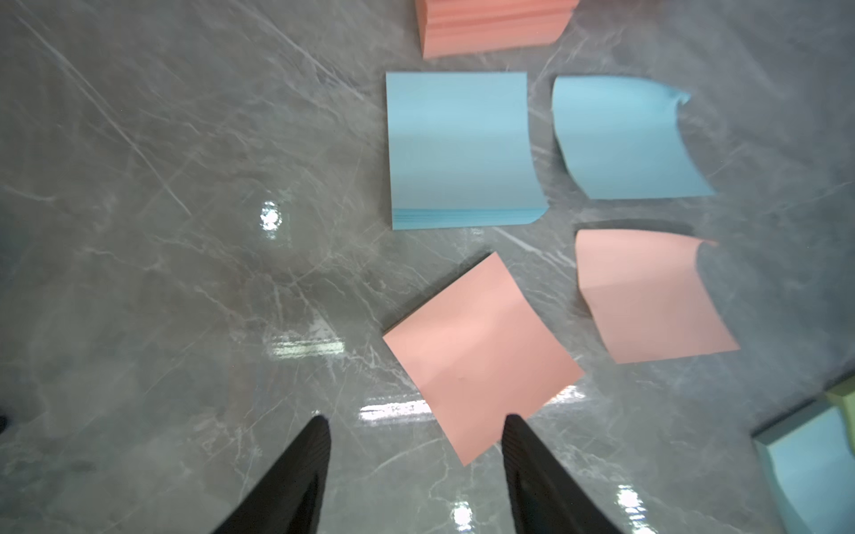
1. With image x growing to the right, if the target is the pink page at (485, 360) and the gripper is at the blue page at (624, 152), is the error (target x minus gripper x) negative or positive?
negative
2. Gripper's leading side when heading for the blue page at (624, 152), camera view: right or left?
right
